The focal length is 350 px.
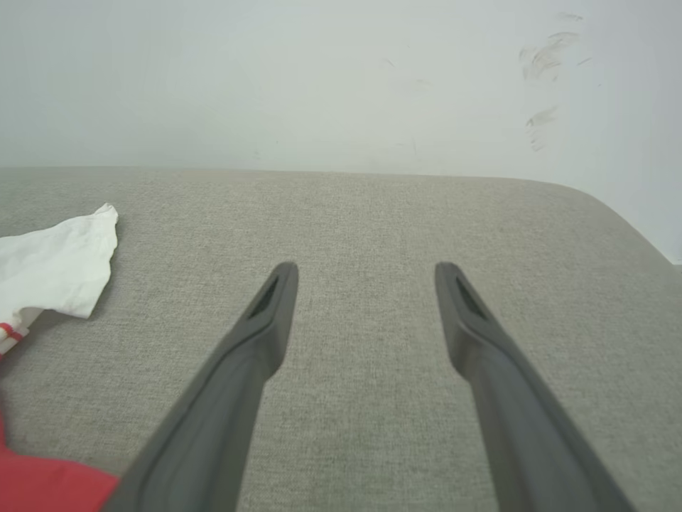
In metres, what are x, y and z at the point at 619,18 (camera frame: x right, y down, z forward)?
(0.401, -0.343, 0.450)

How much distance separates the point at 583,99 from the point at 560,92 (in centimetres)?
4.3

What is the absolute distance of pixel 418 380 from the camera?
191 mm

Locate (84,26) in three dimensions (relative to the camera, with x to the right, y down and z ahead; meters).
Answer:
(-0.373, -0.333, 0.501)

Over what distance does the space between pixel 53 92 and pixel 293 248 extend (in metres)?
0.570

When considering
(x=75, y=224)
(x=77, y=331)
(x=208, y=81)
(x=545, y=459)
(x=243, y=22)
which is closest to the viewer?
(x=545, y=459)

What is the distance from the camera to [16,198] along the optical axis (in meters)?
0.355

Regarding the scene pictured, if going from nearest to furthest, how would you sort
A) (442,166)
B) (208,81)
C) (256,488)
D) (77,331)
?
(256,488)
(77,331)
(208,81)
(442,166)

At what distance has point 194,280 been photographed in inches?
9.75

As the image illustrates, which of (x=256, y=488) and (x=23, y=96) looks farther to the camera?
(x=23, y=96)

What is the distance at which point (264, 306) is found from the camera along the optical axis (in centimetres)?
9.5

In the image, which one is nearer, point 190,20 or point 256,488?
point 256,488

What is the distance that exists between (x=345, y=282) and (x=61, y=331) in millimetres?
178

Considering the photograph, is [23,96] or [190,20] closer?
[190,20]

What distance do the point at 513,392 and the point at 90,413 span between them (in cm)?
20.1

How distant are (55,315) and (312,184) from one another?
0.823ft

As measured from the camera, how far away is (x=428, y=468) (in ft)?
0.515

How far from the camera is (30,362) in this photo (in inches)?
7.80

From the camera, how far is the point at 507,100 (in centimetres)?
52.8

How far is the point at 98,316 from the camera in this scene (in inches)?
8.79

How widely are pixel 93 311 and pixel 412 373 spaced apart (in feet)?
0.668

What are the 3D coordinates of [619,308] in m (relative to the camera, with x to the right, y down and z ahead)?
(0.203, 0.038, 0.236)

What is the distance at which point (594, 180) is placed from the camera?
59.8 cm
